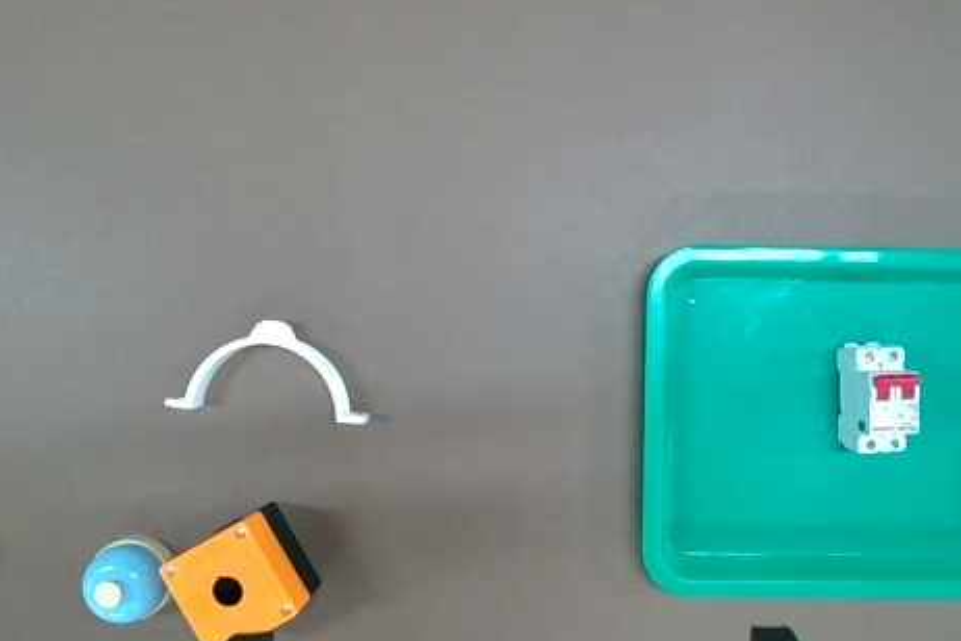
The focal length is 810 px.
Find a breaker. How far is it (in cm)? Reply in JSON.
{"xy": [878, 390], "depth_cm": 55.6}
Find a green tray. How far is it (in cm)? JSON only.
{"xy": [762, 508], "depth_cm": 63.1}
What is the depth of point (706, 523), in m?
0.632
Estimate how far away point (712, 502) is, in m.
0.631
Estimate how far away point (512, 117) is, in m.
0.612
